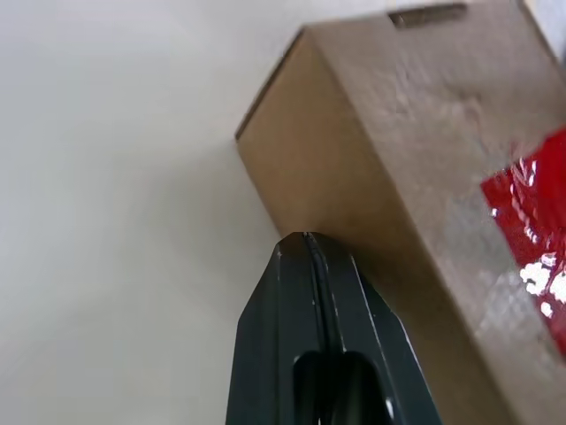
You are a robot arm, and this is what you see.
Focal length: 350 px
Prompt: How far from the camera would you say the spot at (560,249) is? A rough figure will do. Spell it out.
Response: Nine centimetres.

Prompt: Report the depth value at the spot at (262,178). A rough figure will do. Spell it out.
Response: Eleven centimetres.

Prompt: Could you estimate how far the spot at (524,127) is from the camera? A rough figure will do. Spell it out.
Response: Ten centimetres.

